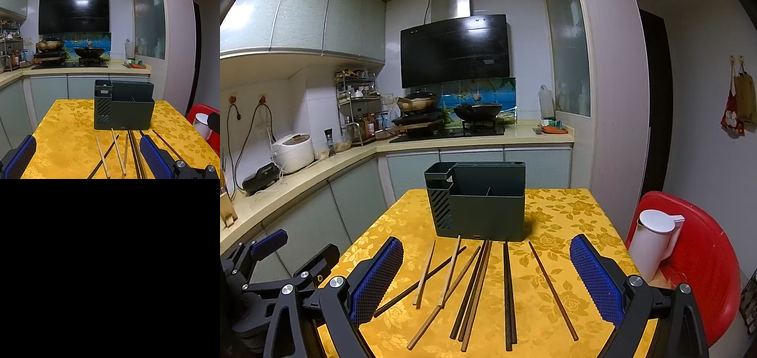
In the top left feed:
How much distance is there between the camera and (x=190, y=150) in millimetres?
345

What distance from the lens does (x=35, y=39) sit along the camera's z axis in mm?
1398

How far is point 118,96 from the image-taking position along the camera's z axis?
457mm

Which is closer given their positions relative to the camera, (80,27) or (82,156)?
(82,156)

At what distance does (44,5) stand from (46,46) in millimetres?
615

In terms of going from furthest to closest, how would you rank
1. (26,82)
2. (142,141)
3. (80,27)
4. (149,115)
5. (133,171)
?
(80,27) → (26,82) → (149,115) → (133,171) → (142,141)

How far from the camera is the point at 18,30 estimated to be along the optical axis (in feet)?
4.033

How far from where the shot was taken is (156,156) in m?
0.082

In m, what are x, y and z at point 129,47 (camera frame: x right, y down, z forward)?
(0.256, -0.521, 1.528)

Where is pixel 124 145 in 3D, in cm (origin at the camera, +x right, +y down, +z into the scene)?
(5.1, 17.4, 37.6)

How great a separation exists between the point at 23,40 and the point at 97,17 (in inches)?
39.91

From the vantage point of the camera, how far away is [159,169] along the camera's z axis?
74mm

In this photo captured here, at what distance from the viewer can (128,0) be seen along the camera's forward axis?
1.442 metres

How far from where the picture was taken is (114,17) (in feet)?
4.899

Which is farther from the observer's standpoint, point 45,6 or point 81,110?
point 45,6

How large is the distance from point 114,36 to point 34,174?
1634mm

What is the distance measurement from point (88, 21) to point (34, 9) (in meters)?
0.790

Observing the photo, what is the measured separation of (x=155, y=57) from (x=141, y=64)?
190 millimetres

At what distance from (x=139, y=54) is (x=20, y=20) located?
1602 millimetres

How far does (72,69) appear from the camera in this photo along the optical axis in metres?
1.067

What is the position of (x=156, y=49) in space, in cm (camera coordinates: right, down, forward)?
(42.2, -35.4, 106.6)

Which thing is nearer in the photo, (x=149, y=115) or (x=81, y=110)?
(x=149, y=115)

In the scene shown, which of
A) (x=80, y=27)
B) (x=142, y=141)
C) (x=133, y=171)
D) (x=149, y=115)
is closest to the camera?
(x=142, y=141)
